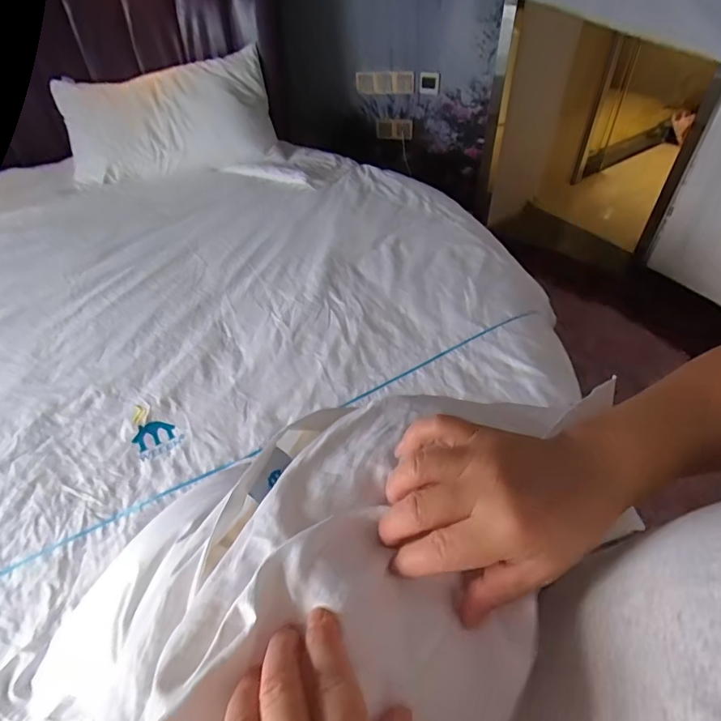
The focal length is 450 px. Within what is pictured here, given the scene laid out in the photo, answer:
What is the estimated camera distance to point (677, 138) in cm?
189.8

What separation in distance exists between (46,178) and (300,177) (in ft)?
2.68

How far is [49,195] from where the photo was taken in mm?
1437

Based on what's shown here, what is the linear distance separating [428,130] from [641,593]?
182.4 centimetres

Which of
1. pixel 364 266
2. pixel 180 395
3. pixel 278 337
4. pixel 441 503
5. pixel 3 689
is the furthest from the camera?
pixel 364 266

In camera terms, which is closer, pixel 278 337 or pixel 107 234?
pixel 278 337

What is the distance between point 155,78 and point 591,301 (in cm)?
159.1

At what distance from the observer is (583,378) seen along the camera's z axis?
1.48 metres

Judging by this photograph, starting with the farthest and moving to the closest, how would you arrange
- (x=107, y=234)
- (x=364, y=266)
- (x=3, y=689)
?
(x=107, y=234)
(x=364, y=266)
(x=3, y=689)

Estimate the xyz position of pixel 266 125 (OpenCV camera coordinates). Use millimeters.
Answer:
(-321, -806, 1549)

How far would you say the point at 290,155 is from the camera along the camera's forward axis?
156.2cm

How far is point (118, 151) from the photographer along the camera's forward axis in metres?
1.44

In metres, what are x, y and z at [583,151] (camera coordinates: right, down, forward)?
(0.944, -0.886, 1.907)

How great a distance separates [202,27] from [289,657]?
182.6 cm

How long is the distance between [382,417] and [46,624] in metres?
0.65

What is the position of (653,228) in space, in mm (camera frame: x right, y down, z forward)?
(968, -438, 1490)

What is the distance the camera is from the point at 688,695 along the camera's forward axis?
0.16 meters

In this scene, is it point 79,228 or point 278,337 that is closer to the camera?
point 278,337

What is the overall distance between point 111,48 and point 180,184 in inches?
19.48

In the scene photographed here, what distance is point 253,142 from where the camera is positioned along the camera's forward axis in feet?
4.86

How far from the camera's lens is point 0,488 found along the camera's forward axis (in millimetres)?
767

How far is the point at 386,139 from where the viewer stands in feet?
5.98

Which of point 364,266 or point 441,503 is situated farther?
point 364,266
